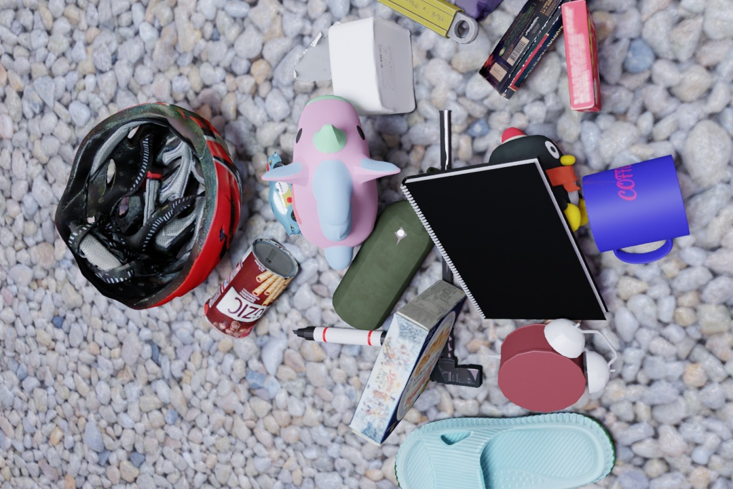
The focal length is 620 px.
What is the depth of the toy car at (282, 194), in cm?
77.5
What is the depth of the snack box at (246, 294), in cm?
81.1
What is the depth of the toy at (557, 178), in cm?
64.1
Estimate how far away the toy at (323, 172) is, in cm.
64.1
